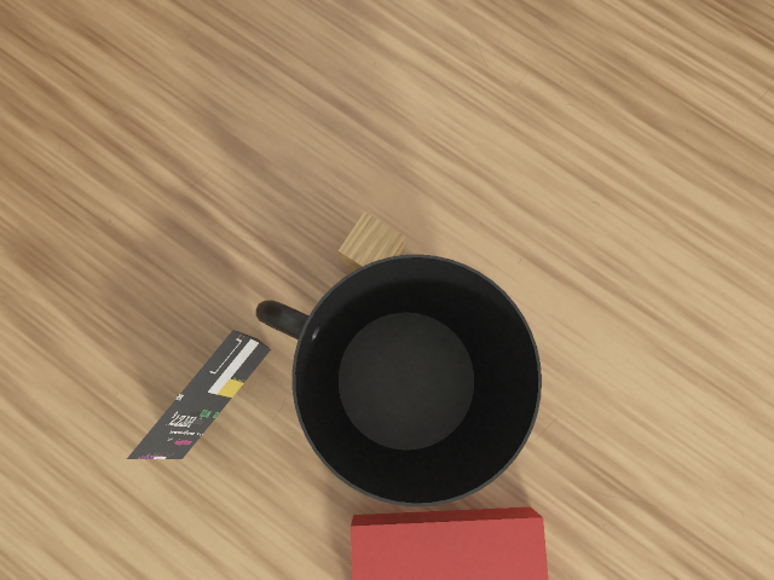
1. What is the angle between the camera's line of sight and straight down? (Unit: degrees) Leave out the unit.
10
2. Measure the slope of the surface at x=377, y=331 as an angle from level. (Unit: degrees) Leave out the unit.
0
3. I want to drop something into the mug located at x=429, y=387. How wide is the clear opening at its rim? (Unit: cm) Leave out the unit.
8
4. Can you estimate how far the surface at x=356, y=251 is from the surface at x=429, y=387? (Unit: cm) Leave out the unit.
8
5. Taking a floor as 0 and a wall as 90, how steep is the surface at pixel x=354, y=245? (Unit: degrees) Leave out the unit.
0
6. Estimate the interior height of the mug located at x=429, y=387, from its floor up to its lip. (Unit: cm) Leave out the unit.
11
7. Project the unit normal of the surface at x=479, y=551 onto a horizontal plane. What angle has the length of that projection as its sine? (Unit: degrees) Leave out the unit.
0
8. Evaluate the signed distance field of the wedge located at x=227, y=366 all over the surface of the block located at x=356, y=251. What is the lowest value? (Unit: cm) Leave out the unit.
6
